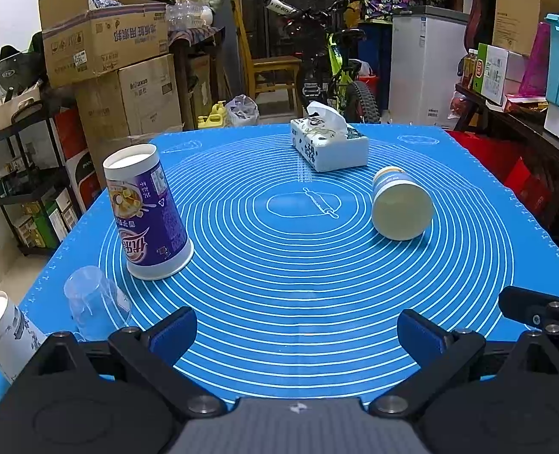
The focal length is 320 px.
At which pixel can you see the ringed blue mat, and how far away, in cm?

x=298, y=297, 28 centimetres

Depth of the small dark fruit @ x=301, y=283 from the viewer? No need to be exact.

Not in the image.

Which one is more distant from the lens: the point at x=69, y=75 or the point at x=116, y=358?

The point at x=69, y=75.

Give the pixel coordinates of a tall purple cup.

x=146, y=213

Measure the straight-line distance from the point at x=305, y=438 to the point at x=505, y=113. No need to be exact.

113 centimetres.

